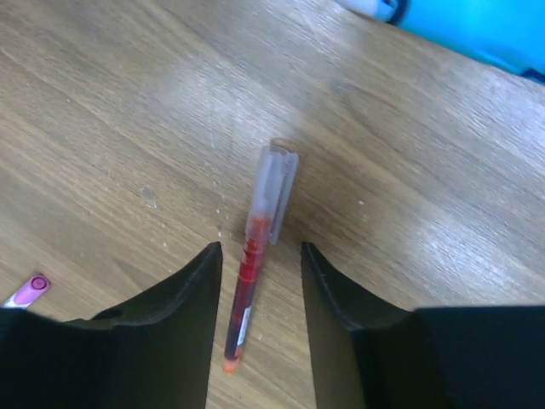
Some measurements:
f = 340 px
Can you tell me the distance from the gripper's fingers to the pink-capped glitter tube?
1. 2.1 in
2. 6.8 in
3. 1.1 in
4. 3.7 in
2.

